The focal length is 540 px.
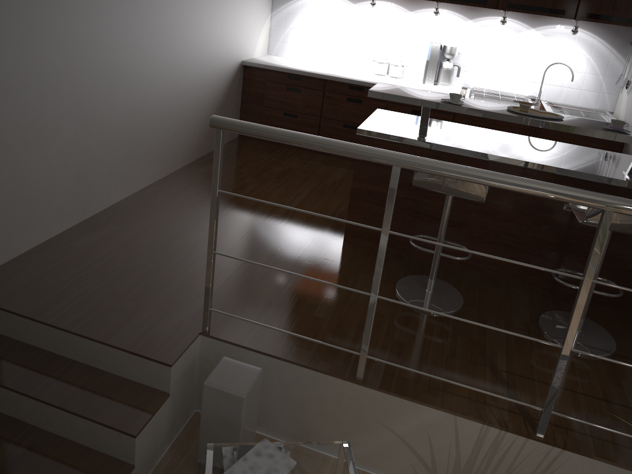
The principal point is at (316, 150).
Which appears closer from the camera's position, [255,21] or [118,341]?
[118,341]

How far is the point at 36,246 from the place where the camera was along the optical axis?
3.10 meters

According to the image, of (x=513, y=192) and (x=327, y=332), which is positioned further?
(x=513, y=192)

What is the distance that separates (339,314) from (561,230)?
4.69 feet

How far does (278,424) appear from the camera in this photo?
100 inches

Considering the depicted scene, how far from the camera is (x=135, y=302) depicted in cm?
270

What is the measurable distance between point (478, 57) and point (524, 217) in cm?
246

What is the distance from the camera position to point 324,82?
5.15m

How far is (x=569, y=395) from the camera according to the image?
2.44 meters

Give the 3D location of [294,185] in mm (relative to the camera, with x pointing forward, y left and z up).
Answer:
(4491, 177, -290)

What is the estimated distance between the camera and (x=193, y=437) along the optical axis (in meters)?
2.52

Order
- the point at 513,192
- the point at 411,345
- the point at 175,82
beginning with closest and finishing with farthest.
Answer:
the point at 411,345 → the point at 513,192 → the point at 175,82

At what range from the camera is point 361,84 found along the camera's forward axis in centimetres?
502

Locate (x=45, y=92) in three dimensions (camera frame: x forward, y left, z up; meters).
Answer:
(2.94, 1.47, 0.31)

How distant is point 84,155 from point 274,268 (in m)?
1.66

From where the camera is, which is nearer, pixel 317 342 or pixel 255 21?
pixel 317 342

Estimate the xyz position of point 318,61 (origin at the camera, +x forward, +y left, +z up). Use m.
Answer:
(5.77, -0.02, 0.95)

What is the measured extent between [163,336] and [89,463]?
554mm

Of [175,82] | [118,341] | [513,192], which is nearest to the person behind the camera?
[118,341]

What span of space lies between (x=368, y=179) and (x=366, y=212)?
0.22 metres

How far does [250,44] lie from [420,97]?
109 inches

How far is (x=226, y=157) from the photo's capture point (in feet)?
16.3

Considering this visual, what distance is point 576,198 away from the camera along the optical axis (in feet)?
6.22
